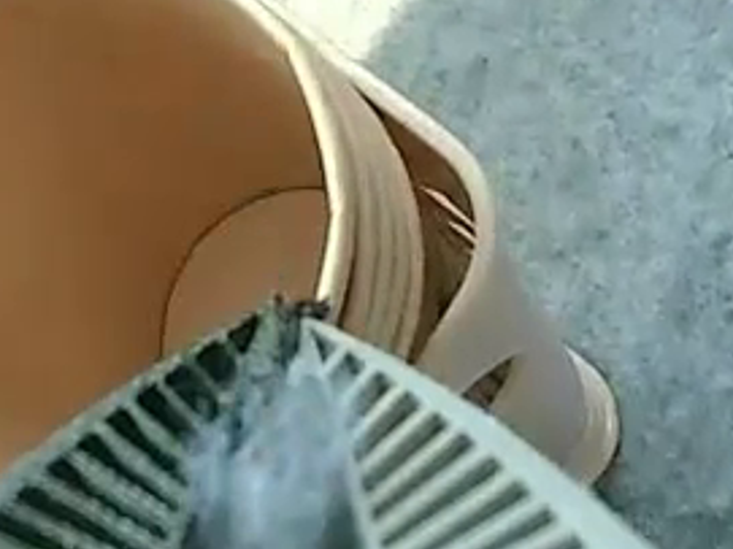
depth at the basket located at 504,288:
6.8 inches
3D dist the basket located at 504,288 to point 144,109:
2.4 inches
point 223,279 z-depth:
8.7 inches
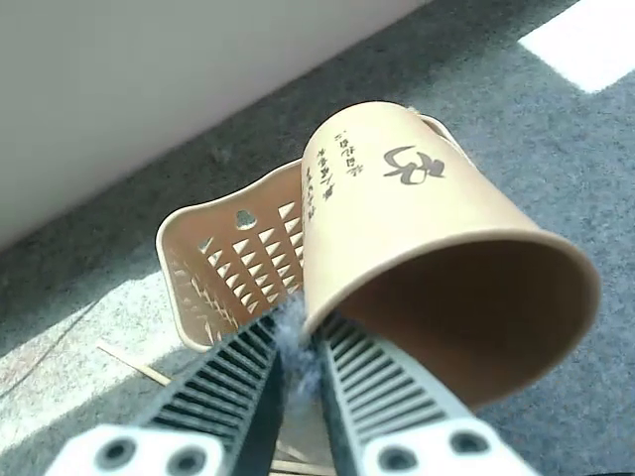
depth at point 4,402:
13.6 inches
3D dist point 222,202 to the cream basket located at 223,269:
2.3 inches
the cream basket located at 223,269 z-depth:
10.5 inches
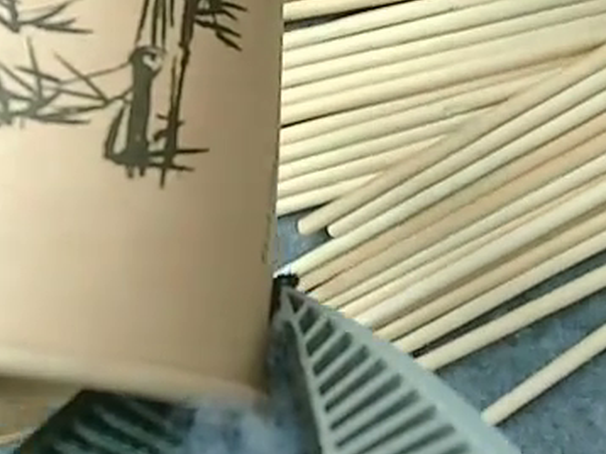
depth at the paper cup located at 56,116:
3.6 inches
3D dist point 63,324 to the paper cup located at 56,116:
1.0 inches
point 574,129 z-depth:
9.1 inches
